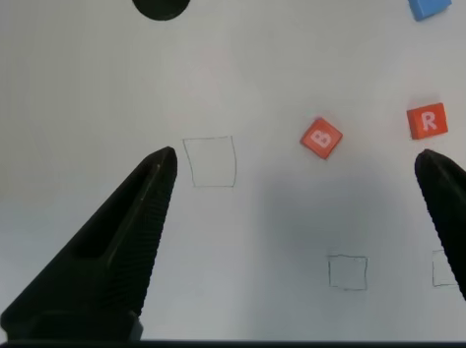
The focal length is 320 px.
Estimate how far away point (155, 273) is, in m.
0.328
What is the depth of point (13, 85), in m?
0.310
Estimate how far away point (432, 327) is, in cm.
33.8
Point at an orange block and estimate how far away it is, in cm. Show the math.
Position in the image: (427, 117)
Edge pixels: (410, 125), (445, 117)
Apparent size = sqrt((445 - 410)^2 + (125 - 117)^2) = 36 px
Real size: about 3.3 cm
Distance = focal length * real size / apparent size = 320 * 3.3 / 36 = 29.3 cm
